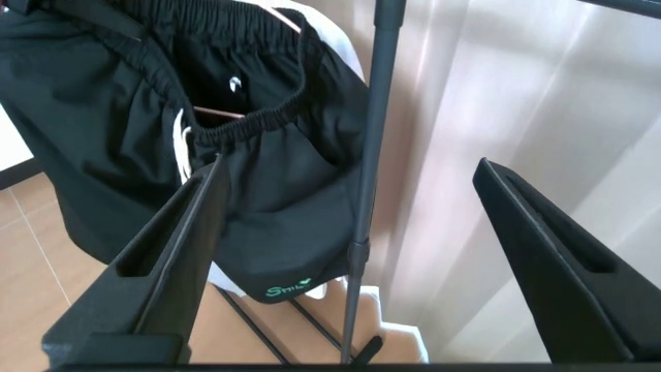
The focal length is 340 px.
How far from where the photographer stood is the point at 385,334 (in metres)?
1.207

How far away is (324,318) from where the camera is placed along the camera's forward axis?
1210 mm

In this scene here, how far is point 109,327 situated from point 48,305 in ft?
5.193

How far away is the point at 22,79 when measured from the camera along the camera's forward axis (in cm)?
39.7

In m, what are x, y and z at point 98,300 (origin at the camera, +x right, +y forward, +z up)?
(-0.055, 0.079, -0.027)

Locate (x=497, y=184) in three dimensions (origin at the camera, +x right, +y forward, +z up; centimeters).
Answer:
(6.5, 13.0, 0.1)

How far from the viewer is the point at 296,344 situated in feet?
3.780

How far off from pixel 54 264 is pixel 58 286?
0.119 meters

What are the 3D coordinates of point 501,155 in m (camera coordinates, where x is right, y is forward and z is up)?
(0.282, 0.548, 0.050)

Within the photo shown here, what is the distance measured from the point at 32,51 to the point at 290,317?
1.053m

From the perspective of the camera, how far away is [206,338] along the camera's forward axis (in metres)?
1.161

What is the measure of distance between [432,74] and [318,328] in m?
0.955

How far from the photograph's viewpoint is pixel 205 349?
3.732ft

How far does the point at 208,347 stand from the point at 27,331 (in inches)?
25.59

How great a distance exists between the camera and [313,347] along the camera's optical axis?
1145mm

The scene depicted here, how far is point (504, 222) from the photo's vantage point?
12.8 centimetres

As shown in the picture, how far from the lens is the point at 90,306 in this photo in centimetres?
7.8

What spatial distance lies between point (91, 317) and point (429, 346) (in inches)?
52.61
